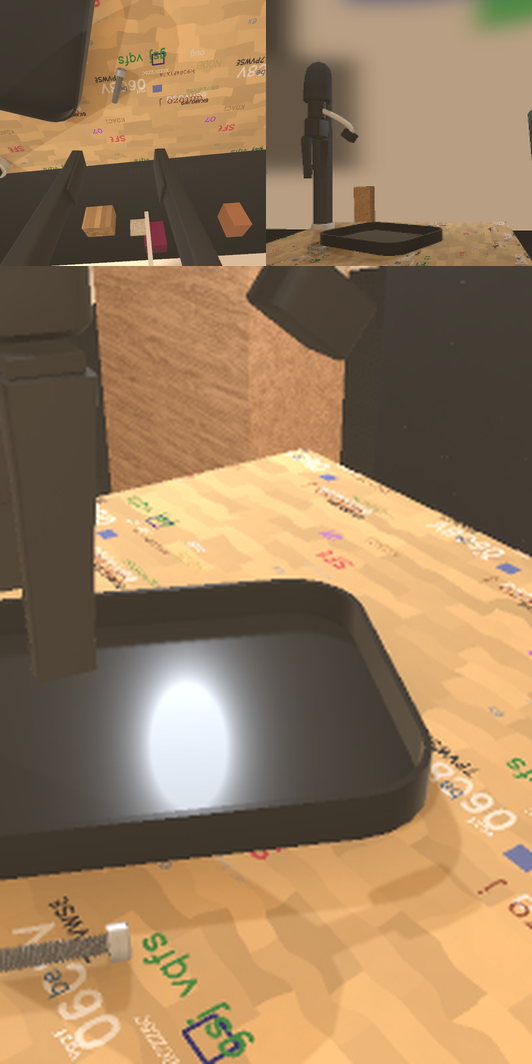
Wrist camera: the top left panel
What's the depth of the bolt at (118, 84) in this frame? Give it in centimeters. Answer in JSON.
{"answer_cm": 27.9}
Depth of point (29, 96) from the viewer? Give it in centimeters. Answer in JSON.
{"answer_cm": 30.2}
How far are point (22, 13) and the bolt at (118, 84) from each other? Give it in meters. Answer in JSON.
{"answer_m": 0.167}
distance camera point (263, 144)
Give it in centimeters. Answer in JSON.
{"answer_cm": 39.8}
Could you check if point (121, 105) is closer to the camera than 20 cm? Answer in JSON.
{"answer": false}
